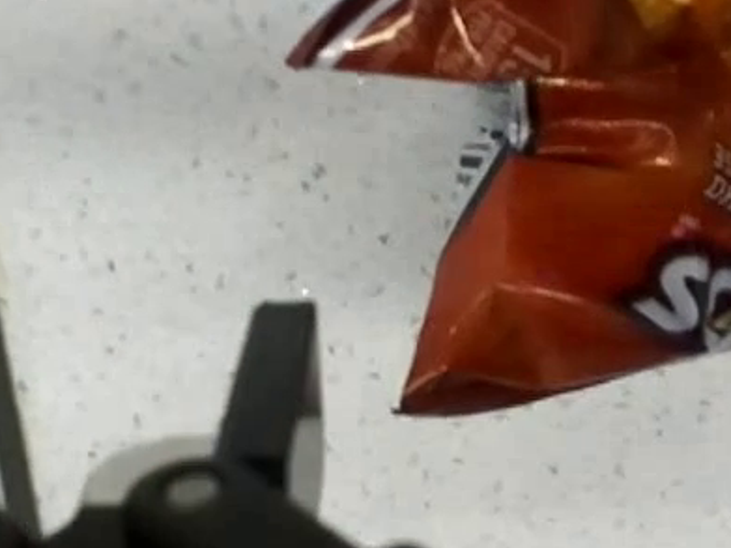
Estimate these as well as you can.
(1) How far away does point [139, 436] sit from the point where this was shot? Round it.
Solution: 0.33 metres.
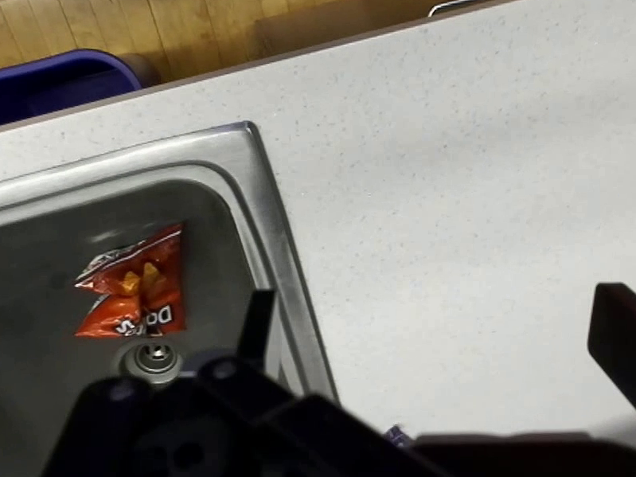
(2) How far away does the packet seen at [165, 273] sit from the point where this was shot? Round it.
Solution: 0.67 metres.
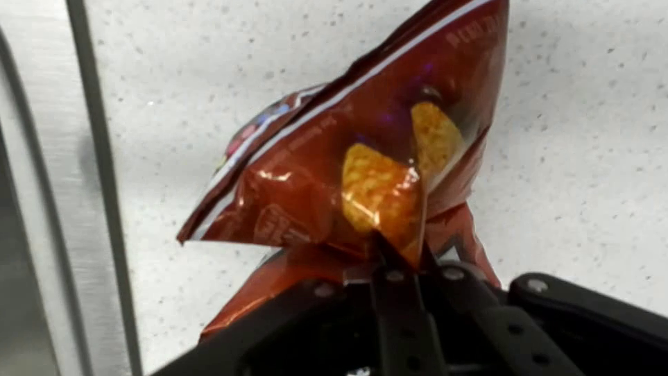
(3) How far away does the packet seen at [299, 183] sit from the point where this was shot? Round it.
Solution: 0.14 metres.
